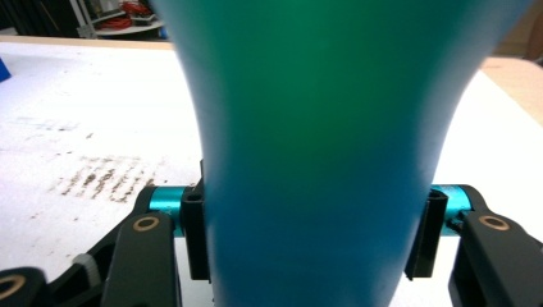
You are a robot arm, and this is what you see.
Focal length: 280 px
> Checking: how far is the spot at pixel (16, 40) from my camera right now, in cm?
46.4 cm.
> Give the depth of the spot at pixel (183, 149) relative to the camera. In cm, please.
22.5 cm.
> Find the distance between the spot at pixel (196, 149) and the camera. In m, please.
0.225 m.
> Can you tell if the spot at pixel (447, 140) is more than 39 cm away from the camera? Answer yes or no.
No.
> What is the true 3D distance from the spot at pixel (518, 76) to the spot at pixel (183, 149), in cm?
43.0 cm.
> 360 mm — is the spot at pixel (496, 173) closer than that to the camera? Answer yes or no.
Yes.
